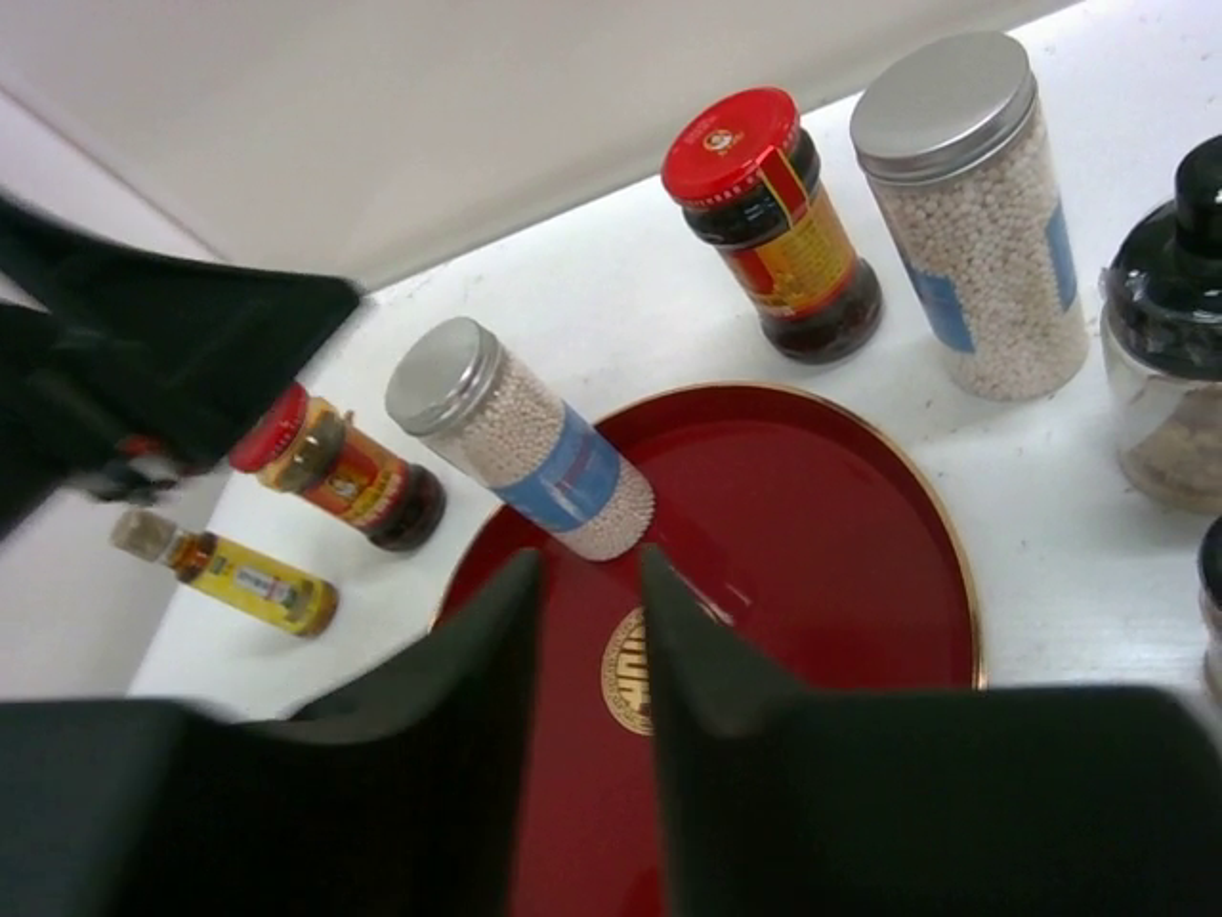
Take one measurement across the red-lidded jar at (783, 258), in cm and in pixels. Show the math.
Real span ≈ 14.0 cm
Edges: (711, 107), (831, 359)
Span in the image = sqrt((831 - 711)^2 + (359 - 107)^2) = 279 px
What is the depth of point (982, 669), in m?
0.269
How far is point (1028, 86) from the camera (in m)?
0.232
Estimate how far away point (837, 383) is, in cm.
40.1
